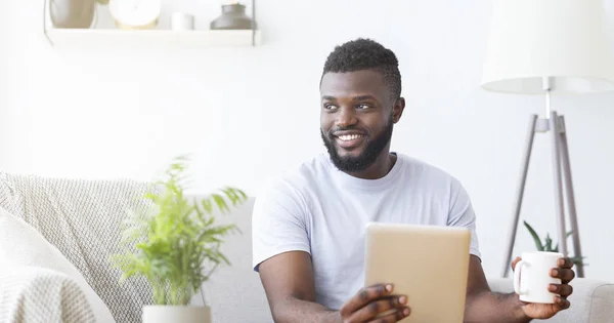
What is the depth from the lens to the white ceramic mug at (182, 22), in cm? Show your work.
Edge pixels: (171, 21), (194, 21)
Physical span across the view ~ 8.6 cm
Span in the image = 194 - 171 = 23 px
Focal length ~ 890 px
Distance = focal length * physical span / span in the image = 890 * 8.6 / 23 = 332.8 cm
